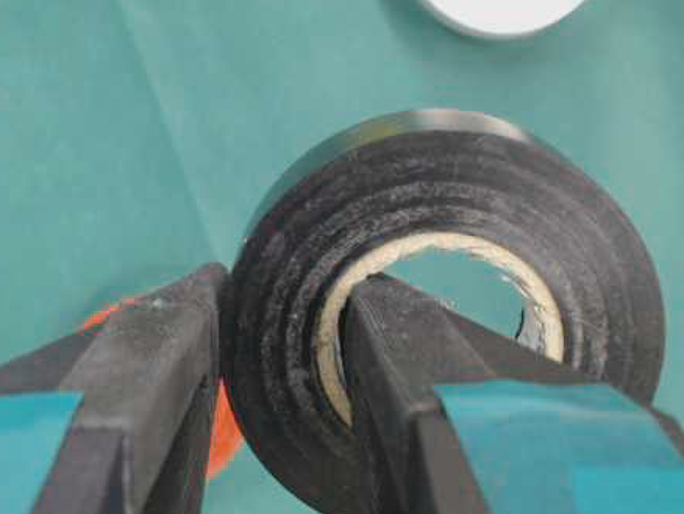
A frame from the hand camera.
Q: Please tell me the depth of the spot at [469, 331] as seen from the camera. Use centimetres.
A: about 12.7 centimetres
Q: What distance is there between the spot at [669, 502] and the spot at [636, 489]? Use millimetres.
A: about 3 millimetres
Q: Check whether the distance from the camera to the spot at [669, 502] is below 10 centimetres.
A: yes
